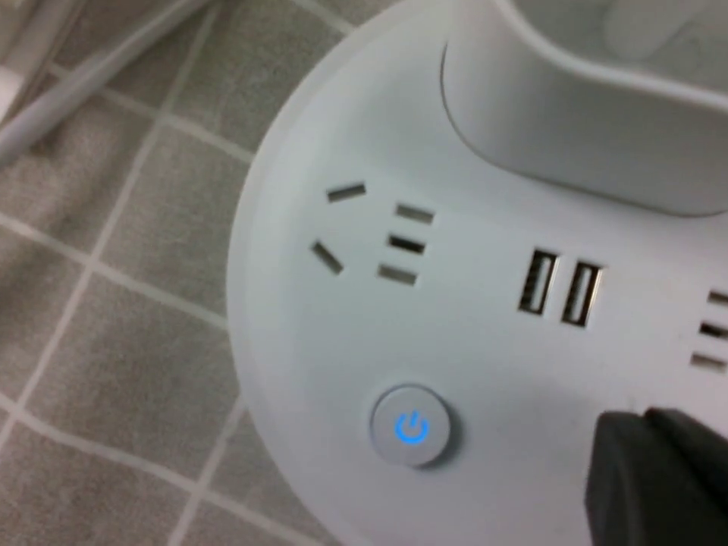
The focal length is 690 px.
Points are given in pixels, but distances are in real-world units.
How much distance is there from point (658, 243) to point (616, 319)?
18 mm

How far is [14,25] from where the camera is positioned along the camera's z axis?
0.16 m

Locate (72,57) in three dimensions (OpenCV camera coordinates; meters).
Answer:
(-0.070, -0.052, 0.168)

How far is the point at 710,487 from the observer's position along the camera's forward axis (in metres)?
0.10

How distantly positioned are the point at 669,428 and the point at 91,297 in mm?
129

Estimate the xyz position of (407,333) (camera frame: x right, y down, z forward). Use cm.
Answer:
(0.9, 1.2, 14.2)

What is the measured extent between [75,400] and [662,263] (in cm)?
13.7

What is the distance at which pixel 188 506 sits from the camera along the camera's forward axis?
0.17 m

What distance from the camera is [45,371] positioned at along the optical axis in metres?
0.17

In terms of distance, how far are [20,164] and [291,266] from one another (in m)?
0.07

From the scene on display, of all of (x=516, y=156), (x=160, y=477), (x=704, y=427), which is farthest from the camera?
(x=160, y=477)

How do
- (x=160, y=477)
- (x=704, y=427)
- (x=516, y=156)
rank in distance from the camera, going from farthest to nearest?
(x=160, y=477) → (x=516, y=156) → (x=704, y=427)

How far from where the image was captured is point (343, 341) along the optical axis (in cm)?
14.2

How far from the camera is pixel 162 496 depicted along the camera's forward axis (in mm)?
165

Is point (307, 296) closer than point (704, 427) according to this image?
No

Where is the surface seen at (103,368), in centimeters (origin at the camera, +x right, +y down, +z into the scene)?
(-6.2, 2.3, 16.6)

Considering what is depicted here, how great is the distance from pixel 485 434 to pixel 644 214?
56 mm

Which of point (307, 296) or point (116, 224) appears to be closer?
point (307, 296)

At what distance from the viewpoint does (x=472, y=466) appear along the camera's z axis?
139 millimetres

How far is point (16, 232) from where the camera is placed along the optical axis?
6.58 inches

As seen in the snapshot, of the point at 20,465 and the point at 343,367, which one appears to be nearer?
the point at 343,367

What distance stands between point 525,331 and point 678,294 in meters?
0.03

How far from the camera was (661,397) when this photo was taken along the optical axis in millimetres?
139
